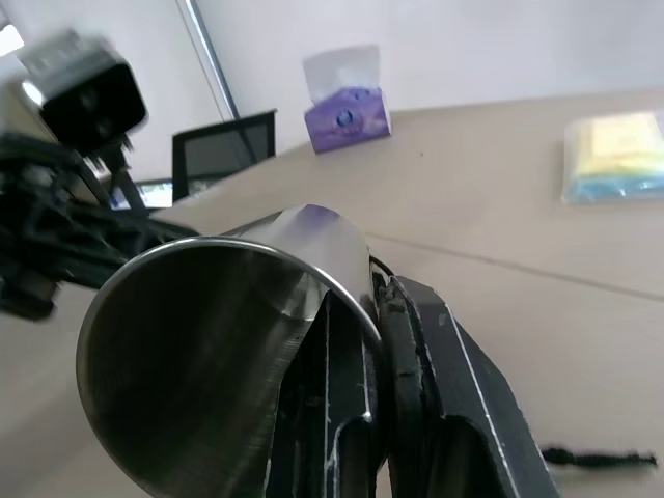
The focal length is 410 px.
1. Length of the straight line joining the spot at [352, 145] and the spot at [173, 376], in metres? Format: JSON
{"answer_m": 0.627}
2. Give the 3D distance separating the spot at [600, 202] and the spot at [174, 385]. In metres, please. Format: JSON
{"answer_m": 0.313}
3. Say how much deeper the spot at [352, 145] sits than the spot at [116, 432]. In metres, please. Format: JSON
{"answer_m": 0.605}
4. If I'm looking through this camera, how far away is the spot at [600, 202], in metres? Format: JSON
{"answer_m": 0.294}
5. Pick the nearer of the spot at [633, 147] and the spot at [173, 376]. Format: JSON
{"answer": "spot at [173, 376]"}
